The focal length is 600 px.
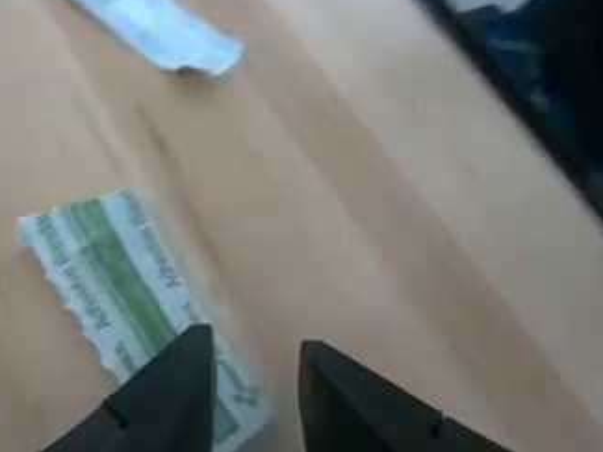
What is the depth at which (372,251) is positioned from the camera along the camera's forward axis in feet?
0.49

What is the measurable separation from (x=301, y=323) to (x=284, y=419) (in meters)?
0.02

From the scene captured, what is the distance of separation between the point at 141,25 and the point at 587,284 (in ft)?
0.47

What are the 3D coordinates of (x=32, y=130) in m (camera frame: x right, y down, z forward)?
(-0.054, -0.019, 0.115)

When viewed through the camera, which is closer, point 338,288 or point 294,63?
point 338,288

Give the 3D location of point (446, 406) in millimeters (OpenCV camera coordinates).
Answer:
(30, 39, 135)

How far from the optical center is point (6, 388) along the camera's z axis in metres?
0.09

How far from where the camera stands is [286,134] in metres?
0.15

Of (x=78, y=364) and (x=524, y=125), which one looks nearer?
(x=78, y=364)

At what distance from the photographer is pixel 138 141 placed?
128 mm

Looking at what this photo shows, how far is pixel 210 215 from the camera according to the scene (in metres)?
0.13

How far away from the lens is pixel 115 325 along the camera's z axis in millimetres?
102

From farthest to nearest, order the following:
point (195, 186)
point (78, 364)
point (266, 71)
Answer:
1. point (266, 71)
2. point (195, 186)
3. point (78, 364)

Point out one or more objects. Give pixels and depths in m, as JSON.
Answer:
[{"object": "green-striped strip", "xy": [136, 299], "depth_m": 0.107}]

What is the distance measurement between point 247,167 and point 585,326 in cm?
10.4

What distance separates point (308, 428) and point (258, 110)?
0.277ft

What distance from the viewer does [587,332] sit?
0.18m

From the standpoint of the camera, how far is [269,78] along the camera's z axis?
163 mm
